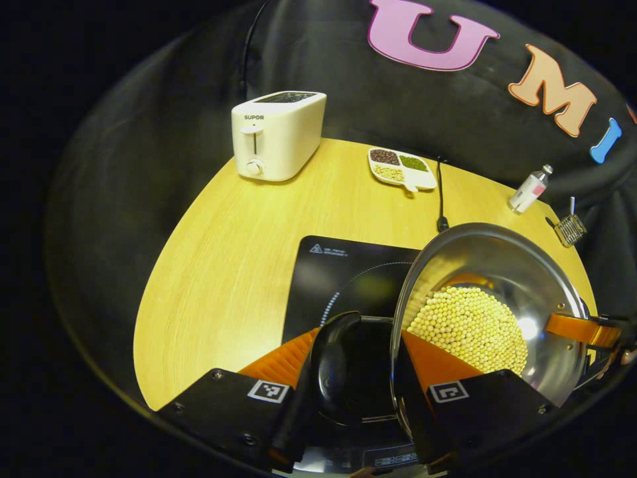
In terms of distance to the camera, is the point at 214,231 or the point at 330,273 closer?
the point at 330,273

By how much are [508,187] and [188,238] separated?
2.889 feet

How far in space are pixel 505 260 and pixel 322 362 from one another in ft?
0.696

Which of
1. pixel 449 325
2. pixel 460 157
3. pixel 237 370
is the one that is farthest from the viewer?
pixel 460 157

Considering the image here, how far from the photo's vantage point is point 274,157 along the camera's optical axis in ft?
1.081

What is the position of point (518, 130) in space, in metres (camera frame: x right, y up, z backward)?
(0.522, 0.361, -0.309)

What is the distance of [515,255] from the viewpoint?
0.493ft

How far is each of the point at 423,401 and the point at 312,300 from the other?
0.154m

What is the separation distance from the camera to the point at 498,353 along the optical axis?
4.97 inches

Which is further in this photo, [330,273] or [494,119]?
[494,119]

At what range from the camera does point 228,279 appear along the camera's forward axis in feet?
0.839

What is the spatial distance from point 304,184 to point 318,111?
172 millimetres

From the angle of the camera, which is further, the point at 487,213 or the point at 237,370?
the point at 487,213

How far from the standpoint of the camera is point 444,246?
0.482ft

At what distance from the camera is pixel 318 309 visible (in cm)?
19.3

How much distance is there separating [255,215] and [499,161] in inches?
26.84

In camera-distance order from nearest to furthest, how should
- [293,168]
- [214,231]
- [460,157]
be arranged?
[214,231] < [293,168] < [460,157]

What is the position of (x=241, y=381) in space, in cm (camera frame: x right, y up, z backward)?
(-3.7, -6.7, -6.8)

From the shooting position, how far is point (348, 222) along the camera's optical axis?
0.330 m

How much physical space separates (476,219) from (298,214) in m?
0.366

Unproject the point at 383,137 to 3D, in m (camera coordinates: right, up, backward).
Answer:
(0.172, 0.331, -0.523)

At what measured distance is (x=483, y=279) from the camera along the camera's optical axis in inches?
7.05

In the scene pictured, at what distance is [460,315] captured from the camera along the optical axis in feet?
0.535
